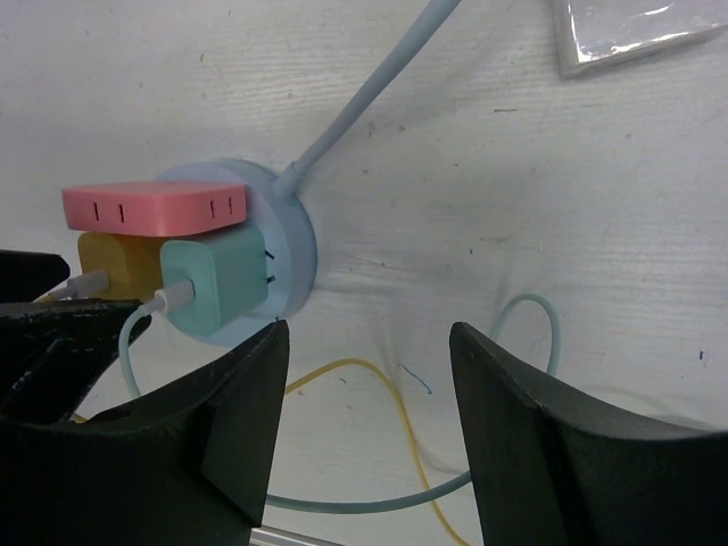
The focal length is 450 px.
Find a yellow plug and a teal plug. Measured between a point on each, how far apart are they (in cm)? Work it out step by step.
Yellow plug: at (130, 258), depth: about 19.8 cm
Teal plug: at (223, 262), depth: about 18.9 cm
Offset across the image: about 4.5 cm
Depth offset = 19.8 - 18.9 = 0.9 cm
Total distance = sqrt(offset across the image^2 + depth offset^2) = sqrt(4.5^2 + 0.9^2) = 4.6 cm
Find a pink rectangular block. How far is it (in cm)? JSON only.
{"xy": [148, 209], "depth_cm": 16.8}
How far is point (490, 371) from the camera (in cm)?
10.0
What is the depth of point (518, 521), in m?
0.081
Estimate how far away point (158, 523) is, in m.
0.065
